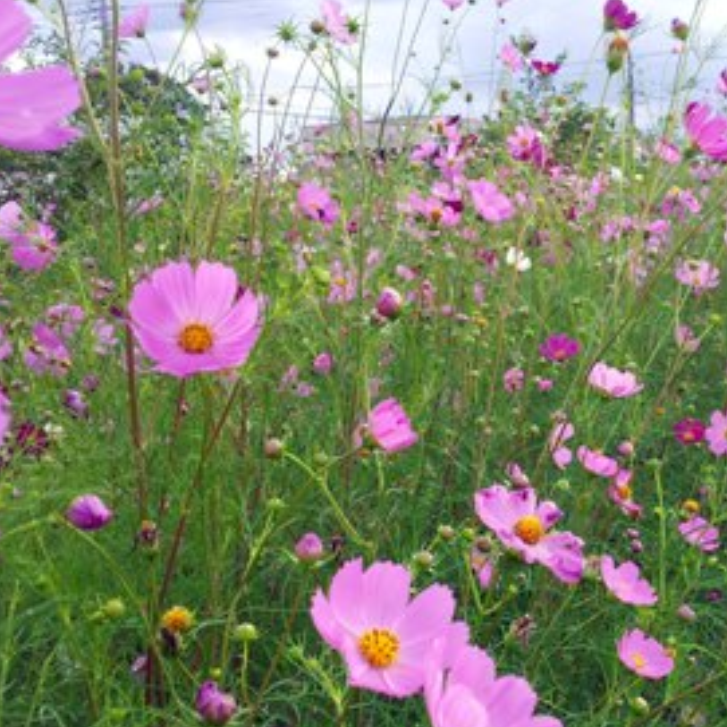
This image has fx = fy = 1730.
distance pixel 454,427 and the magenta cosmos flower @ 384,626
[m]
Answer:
Approx. 0.606 m
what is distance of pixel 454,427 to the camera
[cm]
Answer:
Approx. 146.6 cm
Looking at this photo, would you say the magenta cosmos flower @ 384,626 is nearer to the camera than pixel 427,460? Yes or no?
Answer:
Yes
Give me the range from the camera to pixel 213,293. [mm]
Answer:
Approx. 902 mm
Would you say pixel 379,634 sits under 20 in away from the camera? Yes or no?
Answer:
No
